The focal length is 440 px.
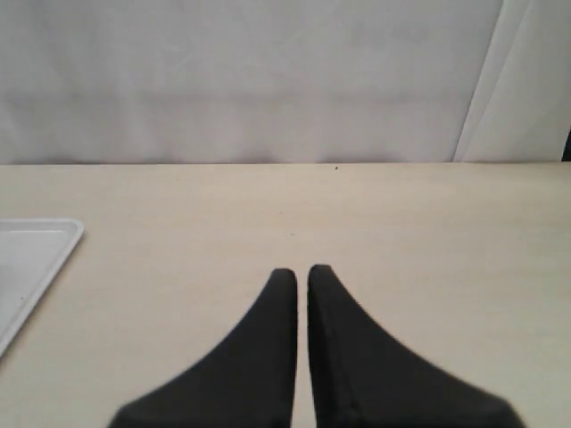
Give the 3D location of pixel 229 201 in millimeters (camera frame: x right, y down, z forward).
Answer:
(-76, 8, 605)

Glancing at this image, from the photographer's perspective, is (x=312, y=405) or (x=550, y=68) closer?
(x=312, y=405)

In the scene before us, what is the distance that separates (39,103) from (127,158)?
0.148 meters

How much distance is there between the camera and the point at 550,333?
40.3cm

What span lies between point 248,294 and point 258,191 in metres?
0.222

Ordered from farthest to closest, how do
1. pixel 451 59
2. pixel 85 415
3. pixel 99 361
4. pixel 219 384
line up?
1. pixel 451 59
2. pixel 99 361
3. pixel 85 415
4. pixel 219 384

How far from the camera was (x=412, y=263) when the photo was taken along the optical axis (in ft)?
1.605

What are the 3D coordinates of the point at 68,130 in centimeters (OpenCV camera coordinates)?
(-34.5, -10.5, 70.6)

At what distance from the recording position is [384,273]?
0.472 meters

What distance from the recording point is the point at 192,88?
68.2 centimetres

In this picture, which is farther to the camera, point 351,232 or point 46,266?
point 351,232

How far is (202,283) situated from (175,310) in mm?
45

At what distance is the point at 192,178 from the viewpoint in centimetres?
66.6

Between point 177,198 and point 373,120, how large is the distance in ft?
1.109

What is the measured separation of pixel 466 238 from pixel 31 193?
577 millimetres

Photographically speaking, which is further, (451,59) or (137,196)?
(451,59)

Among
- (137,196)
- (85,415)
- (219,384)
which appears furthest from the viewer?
(137,196)

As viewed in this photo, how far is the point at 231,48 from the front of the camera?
0.655 metres

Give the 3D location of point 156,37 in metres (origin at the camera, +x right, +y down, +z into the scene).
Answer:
(-0.185, -0.231, 0.642)

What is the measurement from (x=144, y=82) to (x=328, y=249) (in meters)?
0.390

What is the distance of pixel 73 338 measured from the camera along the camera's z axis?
1.263 ft

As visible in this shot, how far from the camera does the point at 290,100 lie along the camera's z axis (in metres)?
0.699

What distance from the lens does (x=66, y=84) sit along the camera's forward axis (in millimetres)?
670
